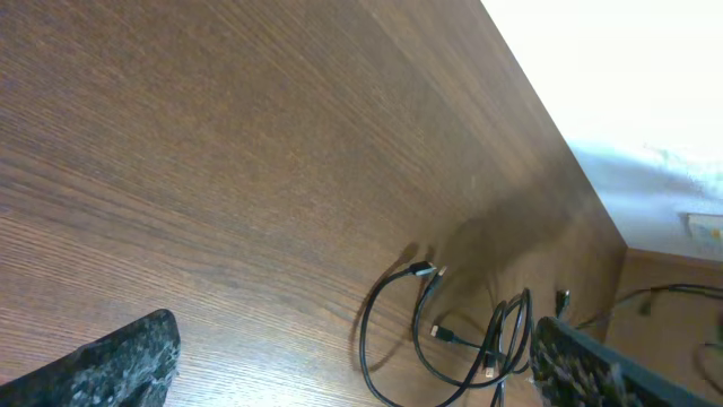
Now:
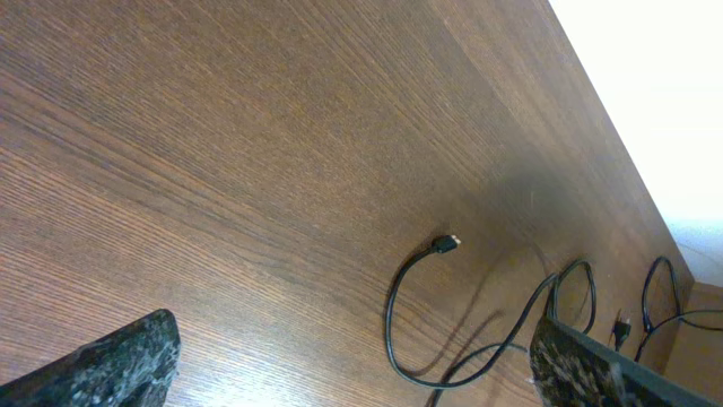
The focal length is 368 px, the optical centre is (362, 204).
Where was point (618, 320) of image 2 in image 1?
[558, 290]
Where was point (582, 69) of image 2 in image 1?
[512, 56]
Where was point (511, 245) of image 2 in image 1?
[456, 230]
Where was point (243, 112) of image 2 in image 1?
[164, 116]
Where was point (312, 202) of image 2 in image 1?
[248, 205]
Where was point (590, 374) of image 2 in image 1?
on the gripper
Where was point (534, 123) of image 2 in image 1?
[470, 111]
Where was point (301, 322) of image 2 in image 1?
[247, 327]
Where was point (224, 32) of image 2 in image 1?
[134, 33]
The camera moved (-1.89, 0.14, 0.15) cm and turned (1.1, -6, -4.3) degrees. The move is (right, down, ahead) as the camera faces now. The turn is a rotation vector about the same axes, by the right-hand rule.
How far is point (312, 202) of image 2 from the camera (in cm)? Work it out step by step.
Same point in image 1: (248, 205)
Lens distortion: small
Without the rotation = (248, 205) rotated by (-1.1, 6, 4.3) degrees = (289, 205)
Disparity in x = 289 - 312 = -23 px
Pixels from centre = 289 - 362 = -73 px
Depth = (focal length * move right - pixels from centre * move ahead) / disparity = (368 * (-1.89) - (-73) * 0.15) / (-23) = (-695.52 - (-10.95)) / (-23) = -684.57 / (-23) = 29.8 cm
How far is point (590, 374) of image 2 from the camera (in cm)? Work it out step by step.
Same point in image 1: it moves with the camera, so can't triangulate
Depth: about 7.4 cm
